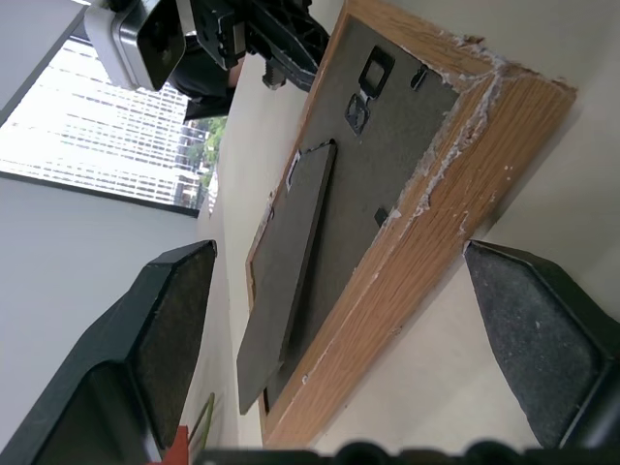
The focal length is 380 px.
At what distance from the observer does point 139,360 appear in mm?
61

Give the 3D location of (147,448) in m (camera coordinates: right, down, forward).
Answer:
(-0.029, 0.038, 0.068)

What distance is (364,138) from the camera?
0.137 m

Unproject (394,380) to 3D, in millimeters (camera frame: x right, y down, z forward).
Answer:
(27, 46, 122)

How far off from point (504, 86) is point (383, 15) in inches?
3.14

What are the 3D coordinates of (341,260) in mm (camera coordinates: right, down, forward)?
(11, 9, 136)

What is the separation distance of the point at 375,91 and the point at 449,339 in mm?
87

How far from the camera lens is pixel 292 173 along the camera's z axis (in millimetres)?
198

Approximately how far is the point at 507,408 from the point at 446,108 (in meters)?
0.072

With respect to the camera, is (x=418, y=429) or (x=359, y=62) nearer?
(x=418, y=429)

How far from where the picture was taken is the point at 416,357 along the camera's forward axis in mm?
115

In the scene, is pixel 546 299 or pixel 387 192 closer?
pixel 546 299

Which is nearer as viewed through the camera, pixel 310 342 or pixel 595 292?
pixel 595 292

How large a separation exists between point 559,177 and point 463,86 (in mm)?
30

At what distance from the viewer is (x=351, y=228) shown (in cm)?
13.5

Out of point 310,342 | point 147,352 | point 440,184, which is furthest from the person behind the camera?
point 310,342

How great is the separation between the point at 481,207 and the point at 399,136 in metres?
0.032

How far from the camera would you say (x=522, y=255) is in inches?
3.18

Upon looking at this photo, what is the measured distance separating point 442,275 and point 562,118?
49 millimetres

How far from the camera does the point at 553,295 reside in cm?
6.9

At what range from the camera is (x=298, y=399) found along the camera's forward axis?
14.0cm

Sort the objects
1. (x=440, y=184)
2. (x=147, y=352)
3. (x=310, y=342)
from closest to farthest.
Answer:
(x=147, y=352) < (x=440, y=184) < (x=310, y=342)

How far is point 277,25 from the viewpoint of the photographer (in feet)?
0.619
